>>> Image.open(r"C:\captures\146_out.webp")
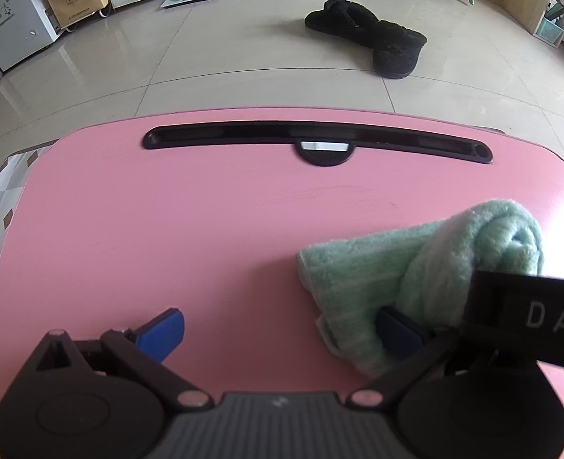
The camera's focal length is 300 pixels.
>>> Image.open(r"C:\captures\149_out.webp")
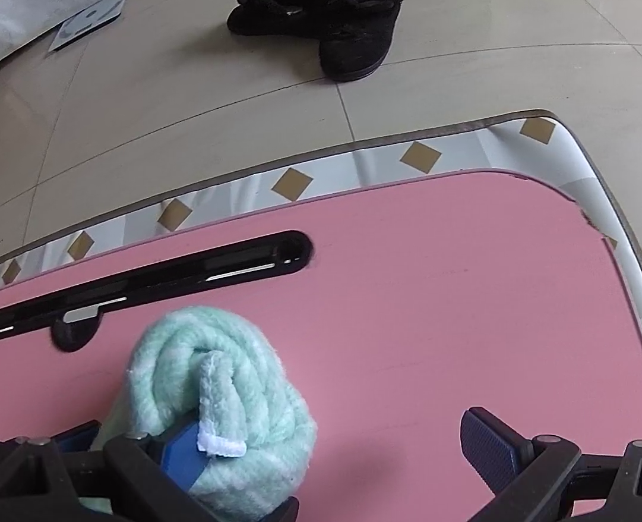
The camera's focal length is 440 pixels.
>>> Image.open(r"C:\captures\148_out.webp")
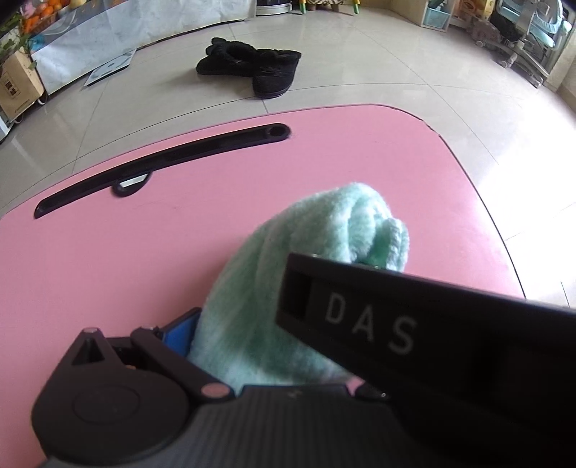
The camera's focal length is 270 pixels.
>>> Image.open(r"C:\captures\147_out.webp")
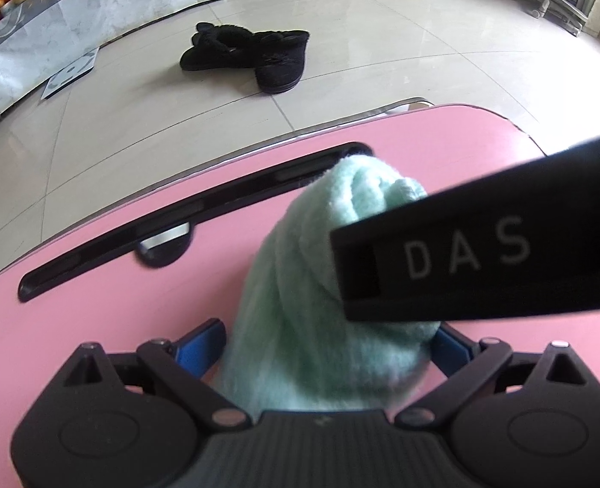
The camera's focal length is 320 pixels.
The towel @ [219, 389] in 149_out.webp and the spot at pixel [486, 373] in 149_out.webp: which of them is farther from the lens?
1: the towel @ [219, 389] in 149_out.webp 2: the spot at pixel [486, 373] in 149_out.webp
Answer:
2
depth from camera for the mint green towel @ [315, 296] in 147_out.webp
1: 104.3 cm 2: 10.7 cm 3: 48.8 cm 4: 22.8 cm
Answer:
2
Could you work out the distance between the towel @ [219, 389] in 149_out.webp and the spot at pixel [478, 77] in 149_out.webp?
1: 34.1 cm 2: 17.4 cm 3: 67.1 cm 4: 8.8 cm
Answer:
3
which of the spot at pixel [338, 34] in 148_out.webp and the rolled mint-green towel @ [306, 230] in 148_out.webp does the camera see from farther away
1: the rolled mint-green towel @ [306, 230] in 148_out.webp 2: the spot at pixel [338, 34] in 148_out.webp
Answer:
2
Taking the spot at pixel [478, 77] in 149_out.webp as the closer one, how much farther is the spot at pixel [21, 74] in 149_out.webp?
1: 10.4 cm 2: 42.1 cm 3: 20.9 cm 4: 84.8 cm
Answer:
2
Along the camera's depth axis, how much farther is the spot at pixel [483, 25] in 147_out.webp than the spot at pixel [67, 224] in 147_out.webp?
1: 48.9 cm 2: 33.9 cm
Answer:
2
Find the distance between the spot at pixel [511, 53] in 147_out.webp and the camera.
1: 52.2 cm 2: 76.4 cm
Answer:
2
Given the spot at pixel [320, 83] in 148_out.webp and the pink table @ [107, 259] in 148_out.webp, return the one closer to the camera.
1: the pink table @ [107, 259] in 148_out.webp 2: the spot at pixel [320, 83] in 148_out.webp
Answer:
1
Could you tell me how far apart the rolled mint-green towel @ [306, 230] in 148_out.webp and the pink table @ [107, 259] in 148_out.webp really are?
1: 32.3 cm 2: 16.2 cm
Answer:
2
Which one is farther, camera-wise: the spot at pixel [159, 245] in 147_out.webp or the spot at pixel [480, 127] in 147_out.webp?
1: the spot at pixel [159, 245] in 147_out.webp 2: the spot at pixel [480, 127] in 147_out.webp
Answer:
2
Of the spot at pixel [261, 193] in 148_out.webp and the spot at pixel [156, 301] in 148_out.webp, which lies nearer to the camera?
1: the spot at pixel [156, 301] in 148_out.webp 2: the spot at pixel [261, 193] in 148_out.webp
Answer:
1
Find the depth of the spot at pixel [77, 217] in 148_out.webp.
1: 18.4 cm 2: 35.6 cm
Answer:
1
